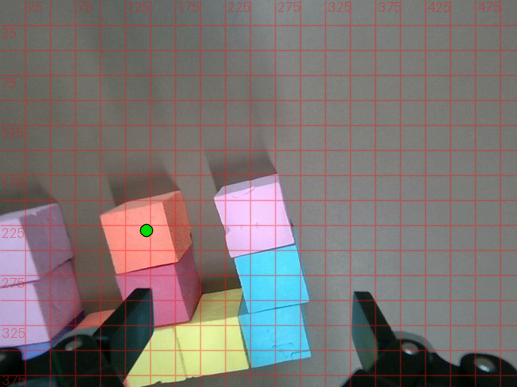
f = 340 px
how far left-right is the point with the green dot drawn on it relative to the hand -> 109 mm to the left
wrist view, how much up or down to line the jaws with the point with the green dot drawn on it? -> 3 mm up
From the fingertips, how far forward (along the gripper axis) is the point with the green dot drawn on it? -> 150 mm
